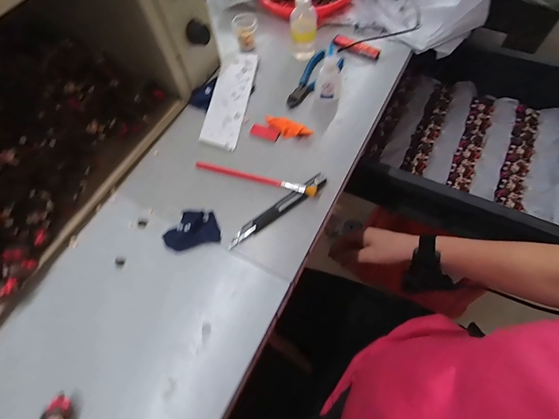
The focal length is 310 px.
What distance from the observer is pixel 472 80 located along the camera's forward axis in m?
0.74

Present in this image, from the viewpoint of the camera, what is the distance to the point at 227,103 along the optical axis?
0.47m

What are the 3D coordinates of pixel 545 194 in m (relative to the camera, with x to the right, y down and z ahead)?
(0.523, -0.030, 0.613)

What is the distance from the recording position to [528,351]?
209 millimetres

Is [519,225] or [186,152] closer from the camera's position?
[186,152]

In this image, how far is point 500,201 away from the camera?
0.61 metres

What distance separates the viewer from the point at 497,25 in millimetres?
1426

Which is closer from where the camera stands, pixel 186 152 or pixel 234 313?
pixel 234 313

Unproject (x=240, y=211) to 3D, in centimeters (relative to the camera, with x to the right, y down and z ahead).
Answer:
(-4.9, 0.2, 39.0)

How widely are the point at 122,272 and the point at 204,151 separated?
7.40 inches

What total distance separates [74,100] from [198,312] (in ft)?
1.14

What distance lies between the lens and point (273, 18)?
22.27 inches

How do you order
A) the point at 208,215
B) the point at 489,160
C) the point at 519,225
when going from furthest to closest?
the point at 489,160, the point at 519,225, the point at 208,215

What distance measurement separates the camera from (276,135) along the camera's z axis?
437 mm

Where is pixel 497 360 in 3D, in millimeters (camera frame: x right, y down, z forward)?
(158, 109, 226)

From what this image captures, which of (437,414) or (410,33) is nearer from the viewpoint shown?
(437,414)

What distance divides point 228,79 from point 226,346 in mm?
387

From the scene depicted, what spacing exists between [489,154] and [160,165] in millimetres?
657

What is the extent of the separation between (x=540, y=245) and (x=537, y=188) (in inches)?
11.47

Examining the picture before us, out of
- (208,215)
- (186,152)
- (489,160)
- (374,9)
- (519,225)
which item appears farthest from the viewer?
(489,160)

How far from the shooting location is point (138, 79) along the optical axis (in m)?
0.46

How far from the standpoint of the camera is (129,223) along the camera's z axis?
38.6 cm

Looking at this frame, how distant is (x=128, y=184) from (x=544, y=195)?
2.448ft
